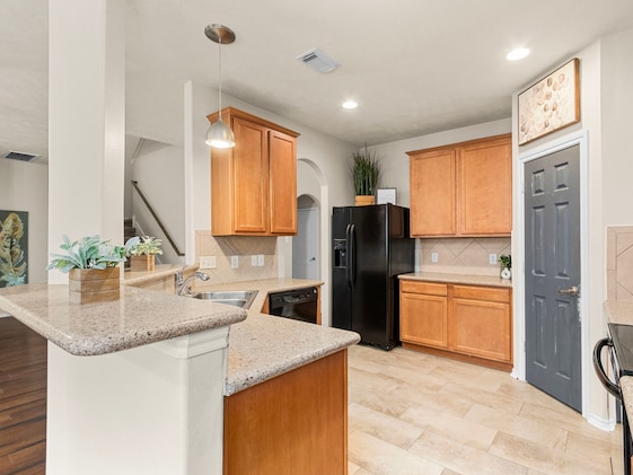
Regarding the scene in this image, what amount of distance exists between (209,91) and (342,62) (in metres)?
1.27

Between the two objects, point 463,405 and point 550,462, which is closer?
point 550,462

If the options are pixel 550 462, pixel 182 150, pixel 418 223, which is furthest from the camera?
pixel 182 150

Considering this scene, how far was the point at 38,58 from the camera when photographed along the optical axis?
272 cm

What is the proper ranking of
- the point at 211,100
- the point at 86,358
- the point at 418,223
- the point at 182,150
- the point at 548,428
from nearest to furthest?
the point at 86,358 → the point at 548,428 → the point at 211,100 → the point at 418,223 → the point at 182,150

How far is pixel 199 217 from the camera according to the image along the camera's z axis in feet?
10.3

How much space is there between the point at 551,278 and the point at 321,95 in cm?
257

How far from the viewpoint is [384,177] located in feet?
15.9

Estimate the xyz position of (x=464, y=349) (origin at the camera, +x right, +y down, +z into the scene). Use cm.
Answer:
(154, 116, 355)

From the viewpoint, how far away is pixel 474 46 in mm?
2464

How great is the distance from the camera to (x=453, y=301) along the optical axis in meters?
3.64

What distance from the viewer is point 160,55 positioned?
8.64 feet

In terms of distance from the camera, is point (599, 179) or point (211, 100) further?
point (211, 100)

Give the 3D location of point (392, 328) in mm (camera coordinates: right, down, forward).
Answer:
(892, 1074, 4043)

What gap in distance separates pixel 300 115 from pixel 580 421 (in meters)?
3.66

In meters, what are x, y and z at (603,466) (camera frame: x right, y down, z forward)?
(1.61, 1.29, 1.89)

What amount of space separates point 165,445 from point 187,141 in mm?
2765

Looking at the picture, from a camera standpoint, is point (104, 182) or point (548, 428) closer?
point (104, 182)

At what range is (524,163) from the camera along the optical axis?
3.05 m

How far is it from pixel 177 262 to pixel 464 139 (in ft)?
16.0

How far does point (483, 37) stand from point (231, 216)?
234 centimetres

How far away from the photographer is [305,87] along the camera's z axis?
3153 mm

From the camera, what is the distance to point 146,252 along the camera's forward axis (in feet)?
7.80
